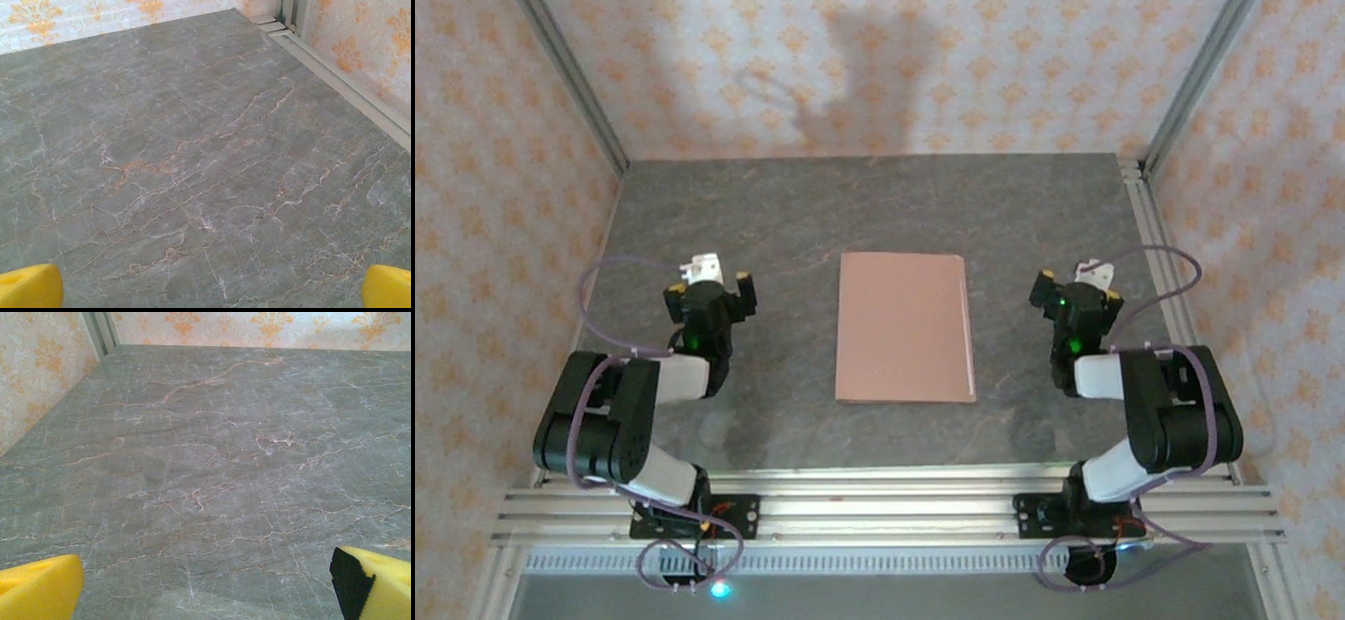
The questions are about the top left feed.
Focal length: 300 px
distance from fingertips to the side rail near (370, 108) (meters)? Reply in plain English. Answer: The side rail near (370, 108) sits 0.266 m from the gripper's fingertips.
